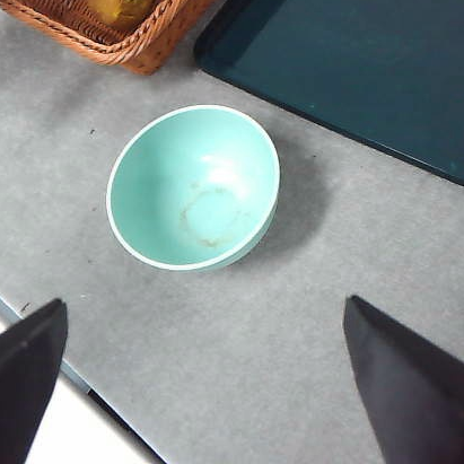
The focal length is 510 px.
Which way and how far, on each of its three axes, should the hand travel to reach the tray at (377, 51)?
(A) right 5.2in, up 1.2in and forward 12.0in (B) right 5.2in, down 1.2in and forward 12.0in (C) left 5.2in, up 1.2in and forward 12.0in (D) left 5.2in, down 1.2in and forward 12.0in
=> A
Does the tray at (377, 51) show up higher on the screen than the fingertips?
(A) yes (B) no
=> A
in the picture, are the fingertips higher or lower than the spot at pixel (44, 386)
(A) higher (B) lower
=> A
